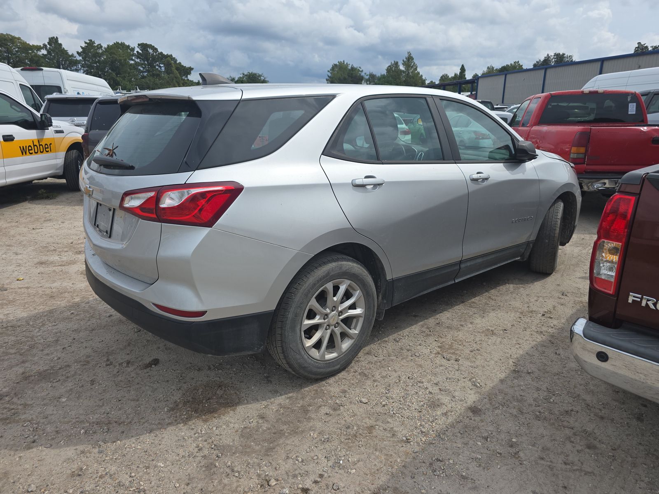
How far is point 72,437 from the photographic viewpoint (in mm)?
2461

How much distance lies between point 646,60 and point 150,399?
107 ft

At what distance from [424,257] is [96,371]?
2.31 m

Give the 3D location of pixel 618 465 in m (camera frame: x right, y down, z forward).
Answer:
(1.38, 1.05, 2.26)

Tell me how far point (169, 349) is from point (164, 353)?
60 millimetres

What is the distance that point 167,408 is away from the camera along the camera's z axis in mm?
2705

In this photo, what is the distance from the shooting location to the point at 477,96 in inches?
1801

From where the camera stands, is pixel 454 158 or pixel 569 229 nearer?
pixel 454 158

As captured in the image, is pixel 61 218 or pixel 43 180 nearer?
pixel 61 218

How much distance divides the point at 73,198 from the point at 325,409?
8016mm

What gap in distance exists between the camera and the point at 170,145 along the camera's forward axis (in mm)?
2438

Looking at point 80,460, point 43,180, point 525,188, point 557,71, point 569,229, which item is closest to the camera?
point 80,460

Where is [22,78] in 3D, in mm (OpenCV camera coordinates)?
(-7806, -4292, 11992)

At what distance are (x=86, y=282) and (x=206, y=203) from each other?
2.97 m

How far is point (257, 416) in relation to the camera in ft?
8.66

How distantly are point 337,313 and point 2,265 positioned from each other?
4183 mm

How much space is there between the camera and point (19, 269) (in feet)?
16.3

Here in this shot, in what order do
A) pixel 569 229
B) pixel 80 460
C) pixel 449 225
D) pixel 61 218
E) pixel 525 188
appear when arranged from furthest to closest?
1. pixel 61 218
2. pixel 569 229
3. pixel 525 188
4. pixel 449 225
5. pixel 80 460

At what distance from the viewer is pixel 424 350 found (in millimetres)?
3334

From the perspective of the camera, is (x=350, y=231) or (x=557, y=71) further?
(x=557, y=71)

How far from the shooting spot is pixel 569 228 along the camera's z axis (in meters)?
4.86

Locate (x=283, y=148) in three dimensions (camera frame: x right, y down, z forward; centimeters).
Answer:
(-25, -54, 258)

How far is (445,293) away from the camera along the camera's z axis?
436cm
